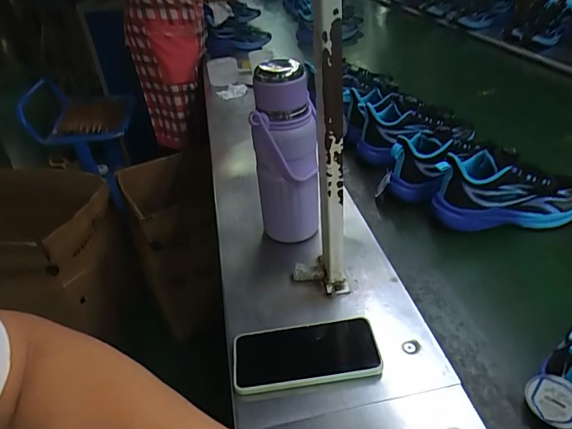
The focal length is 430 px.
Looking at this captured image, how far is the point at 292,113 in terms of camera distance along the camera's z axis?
0.556 m

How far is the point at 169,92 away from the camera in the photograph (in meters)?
1.354

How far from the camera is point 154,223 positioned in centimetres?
110.2

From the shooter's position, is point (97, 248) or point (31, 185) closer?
point (97, 248)

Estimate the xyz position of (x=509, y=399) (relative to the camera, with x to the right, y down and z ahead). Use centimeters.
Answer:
(23.3, 19.4, 44.8)

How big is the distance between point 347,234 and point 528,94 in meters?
0.885

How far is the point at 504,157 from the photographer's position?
654mm

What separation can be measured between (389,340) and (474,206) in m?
0.285

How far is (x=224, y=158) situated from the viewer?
891mm

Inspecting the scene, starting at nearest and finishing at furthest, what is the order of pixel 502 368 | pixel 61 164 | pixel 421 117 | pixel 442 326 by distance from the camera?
pixel 502 368, pixel 442 326, pixel 421 117, pixel 61 164

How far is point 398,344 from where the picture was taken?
1.627 feet

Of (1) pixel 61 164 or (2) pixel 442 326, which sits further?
(1) pixel 61 164

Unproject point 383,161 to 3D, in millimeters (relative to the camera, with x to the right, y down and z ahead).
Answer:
(192, -105, 841)

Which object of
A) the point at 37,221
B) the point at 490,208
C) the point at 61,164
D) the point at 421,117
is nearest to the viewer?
the point at 490,208

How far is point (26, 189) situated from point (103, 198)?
320 millimetres

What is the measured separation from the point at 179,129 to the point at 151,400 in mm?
1290

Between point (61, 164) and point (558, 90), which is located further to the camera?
point (61, 164)

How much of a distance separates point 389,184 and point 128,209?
0.815 m

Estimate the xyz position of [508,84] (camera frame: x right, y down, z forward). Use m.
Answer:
(0.618, -0.362, 1.191)

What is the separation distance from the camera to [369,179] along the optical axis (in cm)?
83.5

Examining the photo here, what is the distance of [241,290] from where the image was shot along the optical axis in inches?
23.78

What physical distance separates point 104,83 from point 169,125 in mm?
746

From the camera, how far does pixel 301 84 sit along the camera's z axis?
1.796 ft
